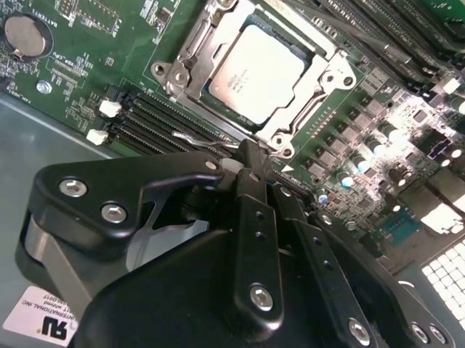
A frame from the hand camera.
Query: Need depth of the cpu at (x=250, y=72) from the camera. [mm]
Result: 159 mm or so.
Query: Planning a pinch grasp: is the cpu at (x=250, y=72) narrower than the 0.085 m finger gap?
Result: yes
